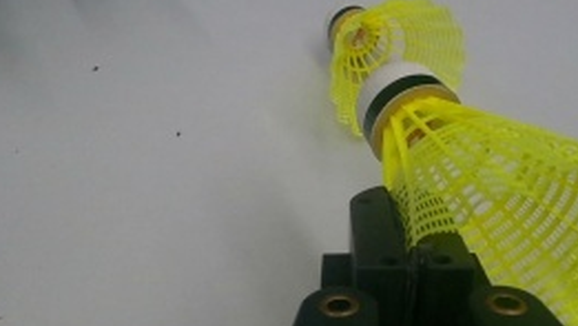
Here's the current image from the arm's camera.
Q1. depth from camera for pixel column 269, row 238
In centimetres, please.
A1. 18.5 cm from the camera.

Q2. In this picture, how far from the camera is pixel column 133, row 138 (centimetres)?
A2. Close to 21.8 cm.

Q3. I need to know which is nearer the camera, pixel column 213, row 309 or pixel column 271, row 196.
A3. Pixel column 213, row 309, it seems.

Q4. Okay, pixel column 364, row 242 versus pixel column 69, row 23: which one's closer to the camera?
A4. The closer one is pixel column 364, row 242.

Q5. depth from camera for pixel column 125, row 138
In centimetres, please.
A5. It's about 21.8 cm away.

